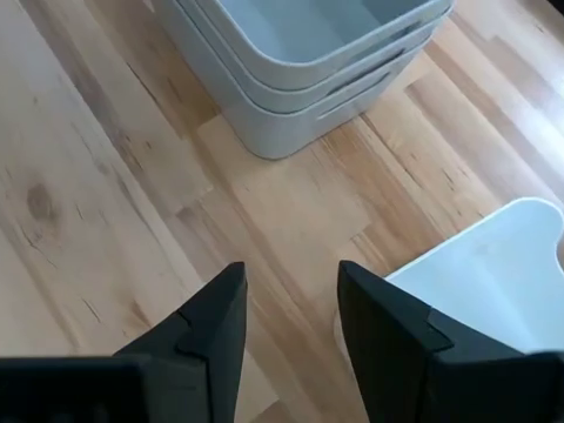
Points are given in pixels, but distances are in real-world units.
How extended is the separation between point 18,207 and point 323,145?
0.234 metres

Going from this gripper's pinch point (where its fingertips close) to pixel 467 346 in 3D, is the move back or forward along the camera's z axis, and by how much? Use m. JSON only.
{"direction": "back", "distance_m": 0.046}

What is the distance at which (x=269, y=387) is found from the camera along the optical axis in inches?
9.85

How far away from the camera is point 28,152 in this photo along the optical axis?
0.275 meters

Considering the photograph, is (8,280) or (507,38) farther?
(507,38)

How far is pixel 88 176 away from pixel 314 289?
0.186 metres

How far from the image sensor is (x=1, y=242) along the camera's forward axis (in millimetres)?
253

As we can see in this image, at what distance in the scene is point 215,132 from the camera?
299 mm

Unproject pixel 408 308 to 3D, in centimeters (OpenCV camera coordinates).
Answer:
(2.5, 1.9, 7.8)

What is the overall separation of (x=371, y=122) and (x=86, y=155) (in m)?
0.228

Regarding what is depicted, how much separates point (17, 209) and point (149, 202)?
0.095 metres

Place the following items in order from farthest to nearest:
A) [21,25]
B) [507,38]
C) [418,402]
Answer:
[507,38] > [21,25] > [418,402]

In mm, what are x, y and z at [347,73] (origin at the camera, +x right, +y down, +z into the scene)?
(34, -74, 206)

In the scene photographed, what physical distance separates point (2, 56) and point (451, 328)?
37.4 centimetres

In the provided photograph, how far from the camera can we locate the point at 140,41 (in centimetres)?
31.5

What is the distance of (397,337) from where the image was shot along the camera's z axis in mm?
71

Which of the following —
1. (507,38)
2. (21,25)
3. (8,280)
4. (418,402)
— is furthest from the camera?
(507,38)

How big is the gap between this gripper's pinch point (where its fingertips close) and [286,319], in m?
0.164

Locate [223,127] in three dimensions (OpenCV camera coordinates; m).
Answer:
(-0.047, -0.067, 0.301)

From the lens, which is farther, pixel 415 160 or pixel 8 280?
pixel 415 160

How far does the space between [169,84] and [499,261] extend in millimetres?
292

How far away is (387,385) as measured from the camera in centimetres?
7.6

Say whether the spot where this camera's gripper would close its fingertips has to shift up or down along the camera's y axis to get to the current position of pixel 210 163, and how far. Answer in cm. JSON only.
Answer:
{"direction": "up", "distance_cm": 5.6}

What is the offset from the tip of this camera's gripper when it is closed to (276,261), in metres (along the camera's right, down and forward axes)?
(-0.007, 0.017, 0.166)

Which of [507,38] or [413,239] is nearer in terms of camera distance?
[413,239]

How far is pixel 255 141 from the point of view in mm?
274

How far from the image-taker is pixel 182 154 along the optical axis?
290mm
